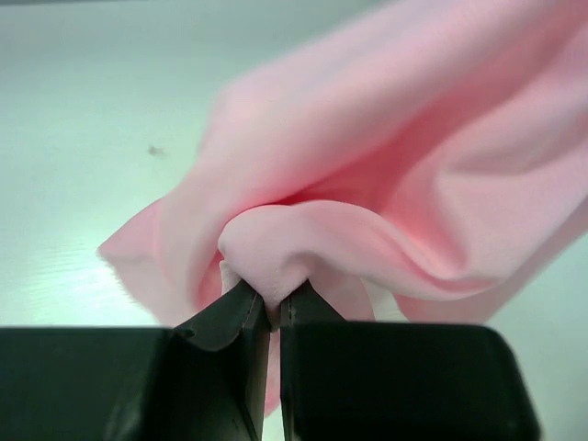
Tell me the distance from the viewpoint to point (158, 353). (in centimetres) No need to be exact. Roughly 4 cm.
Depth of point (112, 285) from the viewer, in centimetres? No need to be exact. About 37 cm.
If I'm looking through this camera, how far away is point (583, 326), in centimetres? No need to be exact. I'd estimate 40 cm.
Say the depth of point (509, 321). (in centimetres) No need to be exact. Around 40 cm.
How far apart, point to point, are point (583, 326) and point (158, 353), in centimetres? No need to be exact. 51 cm
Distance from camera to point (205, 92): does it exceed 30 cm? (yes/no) yes
